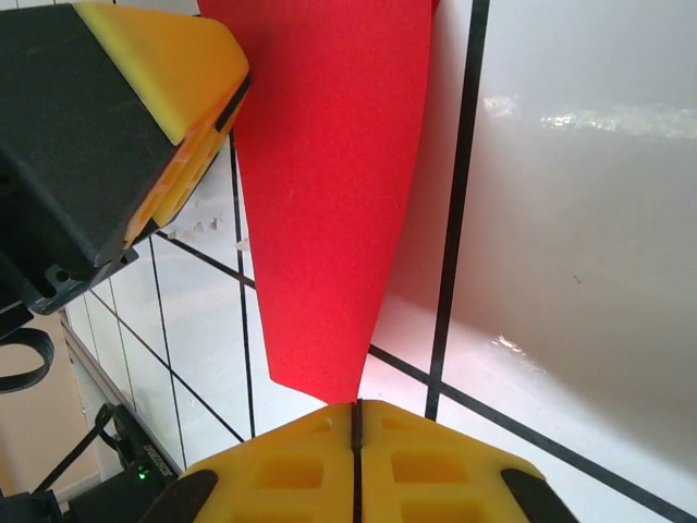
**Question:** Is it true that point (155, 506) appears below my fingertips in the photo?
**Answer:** Yep.

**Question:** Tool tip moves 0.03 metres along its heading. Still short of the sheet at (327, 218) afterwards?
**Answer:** Yep.

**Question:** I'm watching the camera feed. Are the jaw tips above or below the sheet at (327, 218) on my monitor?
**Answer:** Below.

